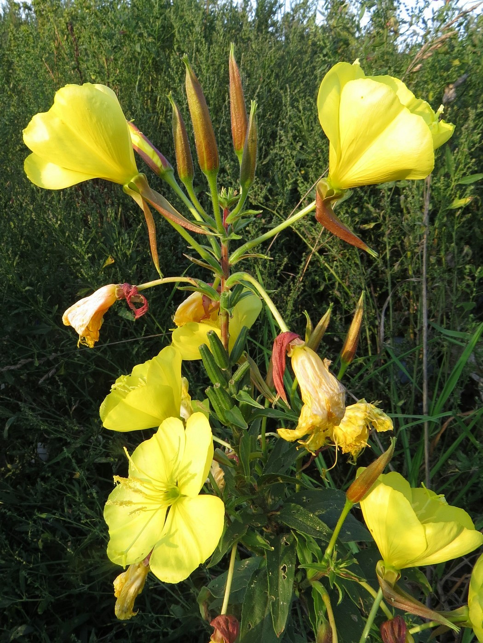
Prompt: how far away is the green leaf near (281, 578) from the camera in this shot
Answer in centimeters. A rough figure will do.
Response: It's roughly 25 centimeters from the lens.

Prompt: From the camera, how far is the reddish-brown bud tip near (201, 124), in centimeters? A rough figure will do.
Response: Maybe 22 centimeters.

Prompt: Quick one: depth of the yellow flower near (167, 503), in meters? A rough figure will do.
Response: Roughly 0.25 meters.

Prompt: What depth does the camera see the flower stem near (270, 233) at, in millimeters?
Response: The depth is 226 millimeters.

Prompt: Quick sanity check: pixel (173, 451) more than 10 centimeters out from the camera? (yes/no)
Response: Yes.

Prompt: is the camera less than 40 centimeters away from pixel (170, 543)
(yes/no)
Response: Yes.

